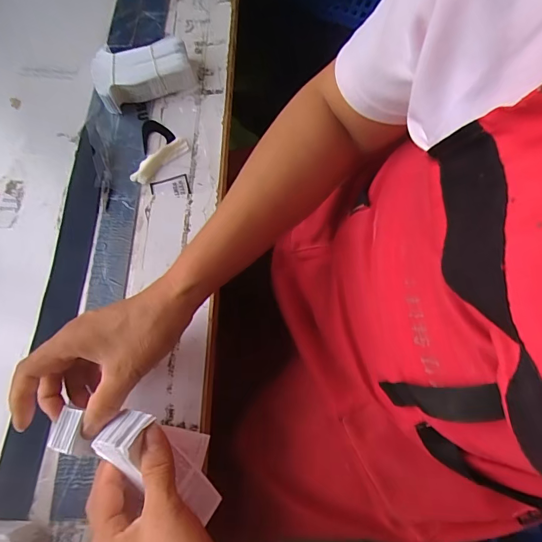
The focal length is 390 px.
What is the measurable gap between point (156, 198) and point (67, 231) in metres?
0.103

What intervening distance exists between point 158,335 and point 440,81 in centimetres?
24.9

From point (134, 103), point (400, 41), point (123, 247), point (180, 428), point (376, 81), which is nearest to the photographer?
point (400, 41)

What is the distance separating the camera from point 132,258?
0.410m

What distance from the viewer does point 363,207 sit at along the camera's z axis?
35.4 cm

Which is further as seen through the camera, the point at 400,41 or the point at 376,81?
the point at 376,81

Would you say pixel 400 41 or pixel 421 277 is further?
pixel 421 277

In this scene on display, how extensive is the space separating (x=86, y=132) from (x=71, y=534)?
40.5cm

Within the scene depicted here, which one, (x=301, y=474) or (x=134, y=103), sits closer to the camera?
(x=301, y=474)

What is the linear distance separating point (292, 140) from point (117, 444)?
271 millimetres

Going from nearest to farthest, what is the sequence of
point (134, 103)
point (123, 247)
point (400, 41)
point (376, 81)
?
point (400, 41)
point (376, 81)
point (123, 247)
point (134, 103)

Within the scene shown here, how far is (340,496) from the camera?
35.8 centimetres

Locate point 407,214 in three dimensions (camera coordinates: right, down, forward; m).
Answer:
(0.106, -0.043, 0.300)

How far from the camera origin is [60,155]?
17.71 inches

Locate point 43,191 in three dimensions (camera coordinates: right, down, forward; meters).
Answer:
(-0.258, -0.091, 0.439)

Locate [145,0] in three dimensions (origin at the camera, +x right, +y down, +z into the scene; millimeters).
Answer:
(-171, -367, 526)

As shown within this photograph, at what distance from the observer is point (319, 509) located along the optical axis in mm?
361

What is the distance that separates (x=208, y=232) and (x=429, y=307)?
18.1 cm

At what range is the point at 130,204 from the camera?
427mm

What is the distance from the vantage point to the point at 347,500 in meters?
0.357

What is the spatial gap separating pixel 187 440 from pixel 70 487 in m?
0.116

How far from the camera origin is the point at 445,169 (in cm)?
23.8

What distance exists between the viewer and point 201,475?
0.305m
